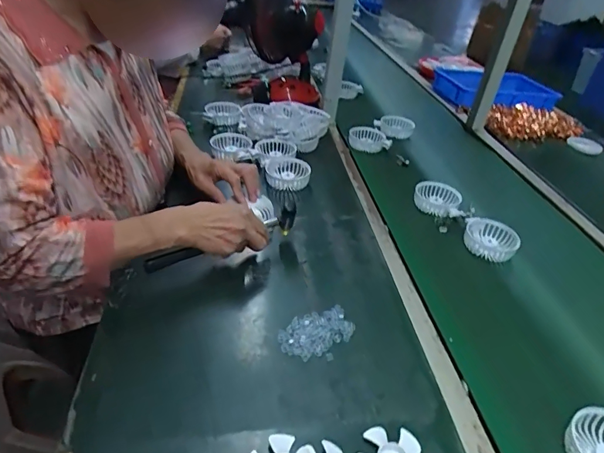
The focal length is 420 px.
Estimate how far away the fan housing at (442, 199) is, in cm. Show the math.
Endpoints: (413, 195), (461, 202)
Actual span ≈ 9.8 cm
Span in pixels = √((461 − 413)² + (202 − 195)²) = 49 px
Distance = focal length × actual span / span in pixels = 420 × 9.8 / 49 = 84.0 cm
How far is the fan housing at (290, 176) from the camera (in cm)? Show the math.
Endpoints: (265, 174), (311, 174)
Actual span ≈ 9.5 cm
Span in pixels = 311 − 265 = 46 px
Distance = focal length × actual span / span in pixels = 420 × 9.5 / 46 = 86.7 cm
